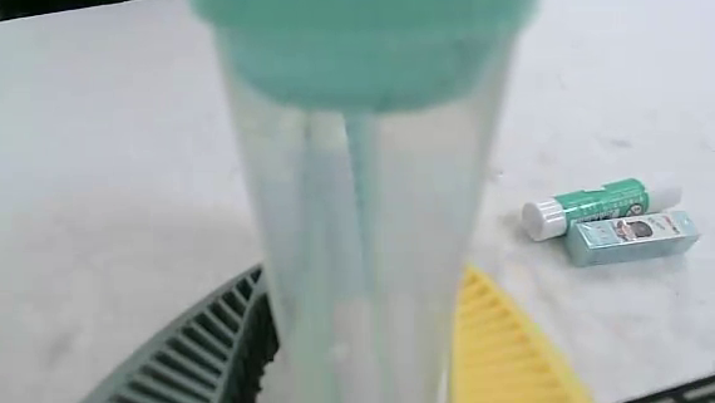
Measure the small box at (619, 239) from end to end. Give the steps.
Actual size ≈ 6.1 cm
Edge pixels: (567, 246), (697, 230)
Size in pixels = sqrt((697 - 567)^2 + (246 - 230)^2) = 131 px
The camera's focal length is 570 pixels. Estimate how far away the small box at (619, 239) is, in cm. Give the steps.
Distance from the camera = focal length * actual size / size in pixels = 570 * 6.1 / 131 = 26.5 cm
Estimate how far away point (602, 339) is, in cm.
25.2
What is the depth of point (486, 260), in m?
0.282
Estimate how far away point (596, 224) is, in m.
0.277
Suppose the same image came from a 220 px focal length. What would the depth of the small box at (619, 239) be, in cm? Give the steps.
Distance from the camera = focal length * actual size / size in pixels = 220 * 6.1 / 131 = 10.2 cm
